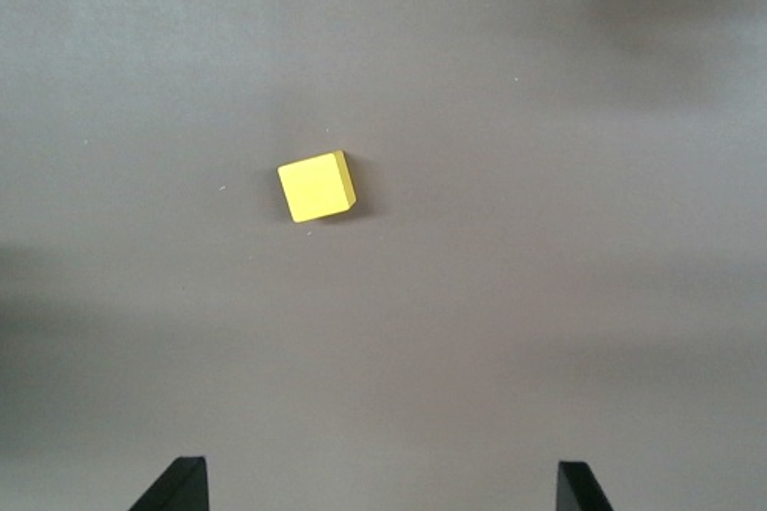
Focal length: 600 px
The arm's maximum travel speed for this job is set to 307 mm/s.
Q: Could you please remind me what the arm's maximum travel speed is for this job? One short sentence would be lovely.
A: The arm's maximum travel speed is 307 mm/s.
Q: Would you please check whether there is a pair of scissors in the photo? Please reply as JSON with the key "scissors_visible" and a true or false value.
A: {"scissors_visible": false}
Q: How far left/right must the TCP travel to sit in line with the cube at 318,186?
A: 0.077 metres left
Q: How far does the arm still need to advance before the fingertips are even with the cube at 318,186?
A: 0.344 metres
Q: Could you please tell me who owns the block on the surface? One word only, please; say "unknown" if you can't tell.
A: Unknown
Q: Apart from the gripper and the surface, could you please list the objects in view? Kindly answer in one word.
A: Cube
